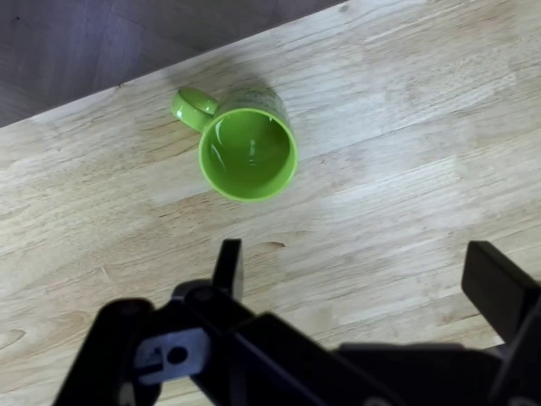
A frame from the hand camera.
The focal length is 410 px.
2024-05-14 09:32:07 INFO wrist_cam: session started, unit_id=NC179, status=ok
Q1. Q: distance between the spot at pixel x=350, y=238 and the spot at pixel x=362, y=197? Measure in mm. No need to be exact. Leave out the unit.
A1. 57

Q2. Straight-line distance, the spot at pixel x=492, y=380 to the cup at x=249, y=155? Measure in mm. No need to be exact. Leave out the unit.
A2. 368

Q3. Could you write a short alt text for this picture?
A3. A green mug on a light wooden table, seen from above with a dark gripper in the foreground.

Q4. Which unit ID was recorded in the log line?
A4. The unit ID is NC179.

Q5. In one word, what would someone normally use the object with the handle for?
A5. Drinking

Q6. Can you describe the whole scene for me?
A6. The view looks down on a light wooden surface with a shiny green mug resting near its edge. Dark gripper parts reach in from the bottom and right of the picture. A darker surface shows beyond the table's edge in the top left corner.

